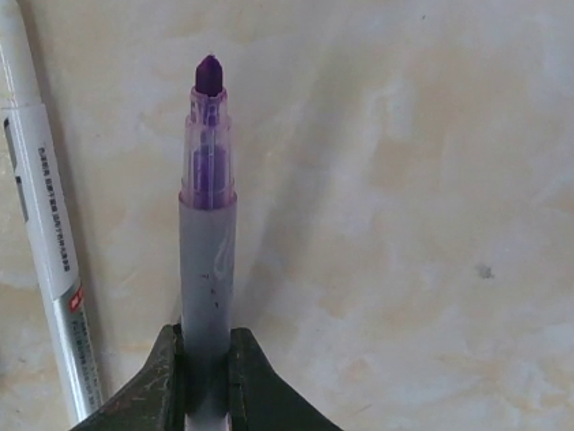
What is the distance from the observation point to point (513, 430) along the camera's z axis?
0.600 feet

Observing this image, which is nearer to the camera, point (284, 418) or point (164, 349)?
point (284, 418)

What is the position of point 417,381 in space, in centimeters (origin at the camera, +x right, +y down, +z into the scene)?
(4.1, 5.2, 16.9)

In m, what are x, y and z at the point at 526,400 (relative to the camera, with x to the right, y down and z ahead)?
(0.079, 0.061, 0.180)

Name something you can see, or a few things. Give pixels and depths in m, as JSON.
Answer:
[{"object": "uncapped purple-tipped grey marker", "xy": [206, 223], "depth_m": 0.096}, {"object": "white uncapped pens", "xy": [44, 223], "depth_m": 0.123}]

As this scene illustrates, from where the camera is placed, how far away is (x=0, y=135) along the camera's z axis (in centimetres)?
12.4

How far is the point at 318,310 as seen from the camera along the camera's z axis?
154 millimetres

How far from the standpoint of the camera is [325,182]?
0.14 metres

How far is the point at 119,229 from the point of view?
13.6 cm

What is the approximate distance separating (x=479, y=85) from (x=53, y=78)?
104mm

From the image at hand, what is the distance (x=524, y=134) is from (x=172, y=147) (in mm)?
92

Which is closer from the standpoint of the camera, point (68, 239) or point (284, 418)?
point (284, 418)

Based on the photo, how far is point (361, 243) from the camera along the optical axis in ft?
0.49

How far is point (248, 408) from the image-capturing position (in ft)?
0.28

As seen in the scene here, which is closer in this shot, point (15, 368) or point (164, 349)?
point (164, 349)

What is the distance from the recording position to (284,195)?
0.465 ft

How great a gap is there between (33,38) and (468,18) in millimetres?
103

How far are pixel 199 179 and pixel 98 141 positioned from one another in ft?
0.16
